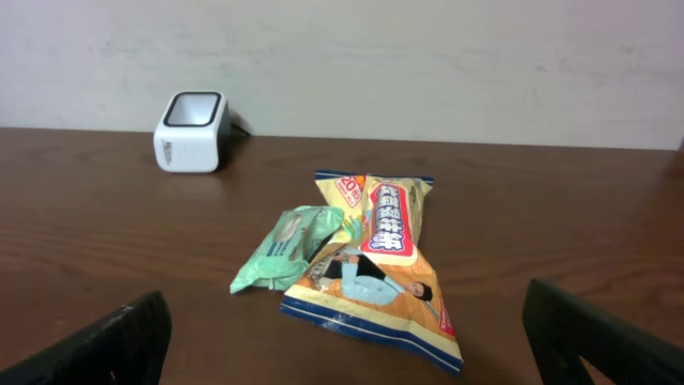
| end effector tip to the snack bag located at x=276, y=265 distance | 214 mm |
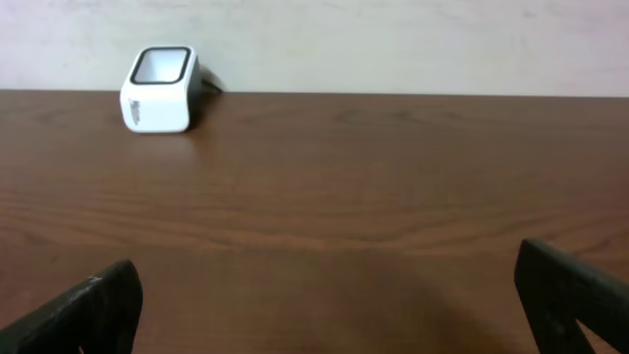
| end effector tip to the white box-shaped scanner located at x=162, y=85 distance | 449 mm |
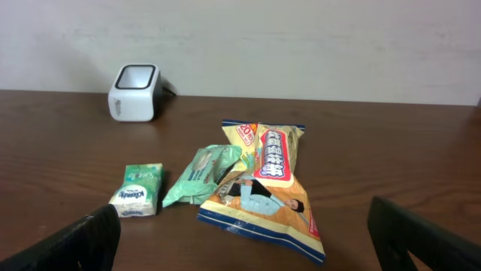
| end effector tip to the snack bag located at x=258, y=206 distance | 176 mm |
